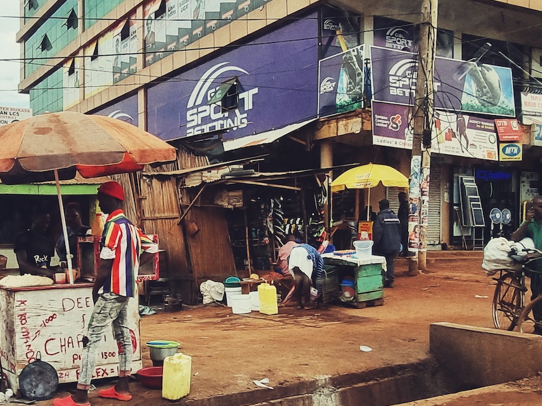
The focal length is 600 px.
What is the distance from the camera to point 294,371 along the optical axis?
20.6ft

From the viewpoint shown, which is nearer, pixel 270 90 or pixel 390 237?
pixel 390 237

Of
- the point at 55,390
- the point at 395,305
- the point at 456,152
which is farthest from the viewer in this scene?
the point at 456,152

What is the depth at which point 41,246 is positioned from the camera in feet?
24.0

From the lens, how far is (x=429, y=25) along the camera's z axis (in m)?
13.2

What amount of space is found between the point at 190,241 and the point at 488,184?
12118mm

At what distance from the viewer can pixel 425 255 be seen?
15.0 metres

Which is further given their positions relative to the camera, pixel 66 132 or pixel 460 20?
pixel 460 20

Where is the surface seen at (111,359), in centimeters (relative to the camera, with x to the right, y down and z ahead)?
(-154, 151, 578)

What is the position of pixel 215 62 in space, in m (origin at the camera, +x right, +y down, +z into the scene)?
(-1.97, -4.97, 21.15)

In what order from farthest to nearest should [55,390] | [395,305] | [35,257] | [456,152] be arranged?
1. [456,152]
2. [395,305]
3. [35,257]
4. [55,390]

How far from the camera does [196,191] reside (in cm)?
1183

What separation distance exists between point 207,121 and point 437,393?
16.3 m

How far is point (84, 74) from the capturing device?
3292 cm

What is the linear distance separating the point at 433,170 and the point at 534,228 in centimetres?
1171

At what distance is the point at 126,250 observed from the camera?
5.12 metres

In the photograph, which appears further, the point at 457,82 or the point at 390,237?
the point at 457,82

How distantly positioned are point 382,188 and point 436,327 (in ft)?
35.2

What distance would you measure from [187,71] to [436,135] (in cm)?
1078

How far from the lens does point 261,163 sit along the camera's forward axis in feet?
61.3

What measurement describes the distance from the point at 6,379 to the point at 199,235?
6.71 m

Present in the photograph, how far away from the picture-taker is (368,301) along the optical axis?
10864 mm

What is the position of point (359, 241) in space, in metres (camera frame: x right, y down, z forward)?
(1.66, 0.72, 11.27)
